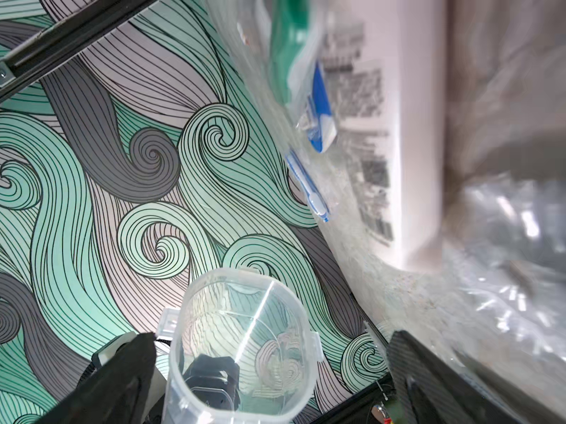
Which is nearer to us in this shot, the wrapped blue toothbrush near column 309, row 187 or the swirl-patterned wall near column 68, row 184?

the wrapped blue toothbrush

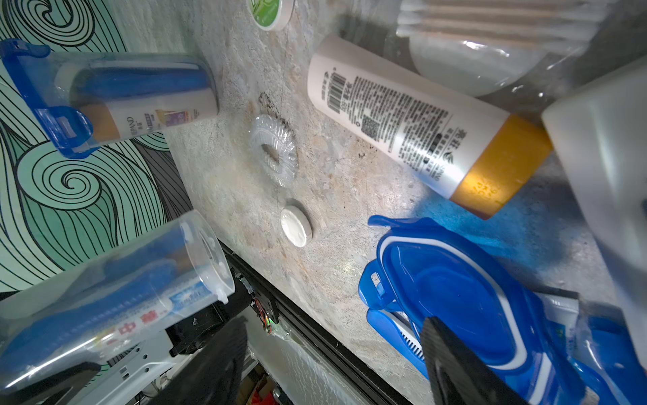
Which is nearer to us in this shot, pixel column 73, row 90 or the gold cap near column 500, row 168?

the gold cap near column 500, row 168

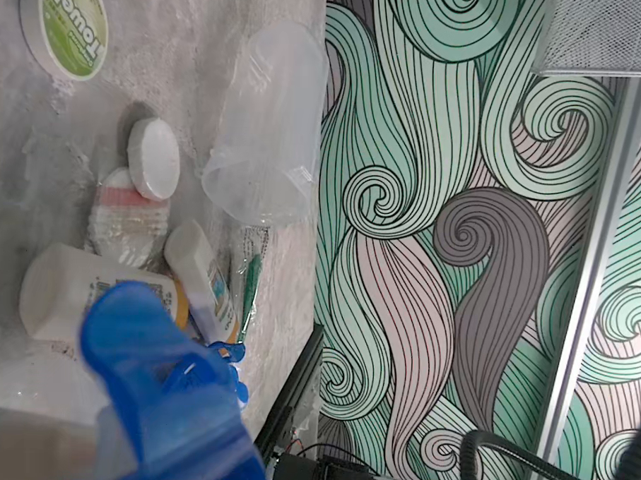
Which is nearer to us in this shot, pixel column 54, row 44 or pixel column 504, row 335?

pixel column 54, row 44

